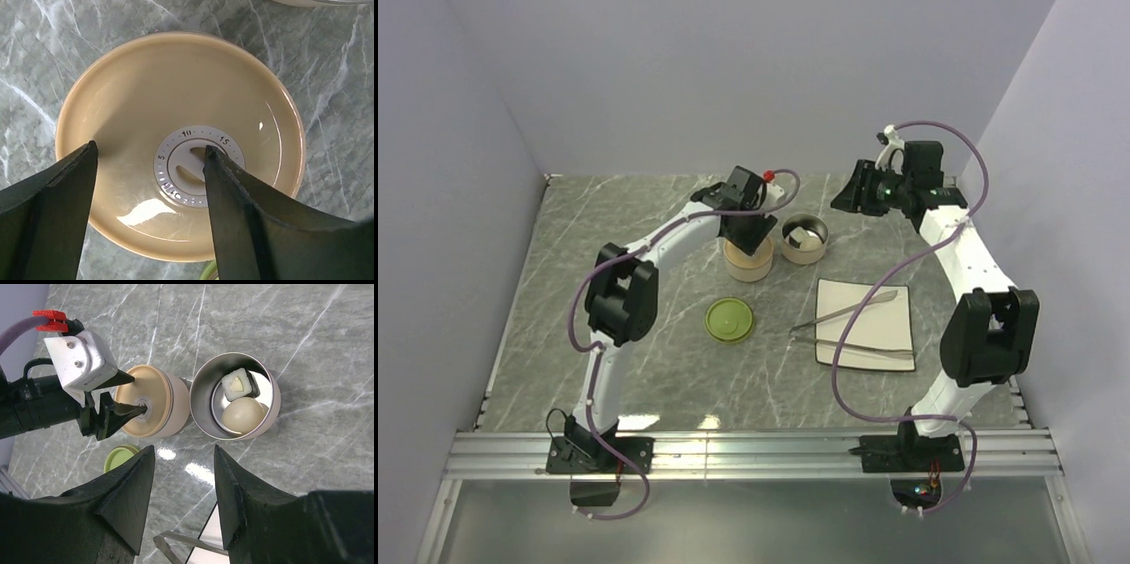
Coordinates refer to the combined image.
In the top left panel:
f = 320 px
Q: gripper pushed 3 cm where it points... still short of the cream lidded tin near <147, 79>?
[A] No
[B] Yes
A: A
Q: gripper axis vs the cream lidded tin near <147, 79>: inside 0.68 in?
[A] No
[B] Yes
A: A
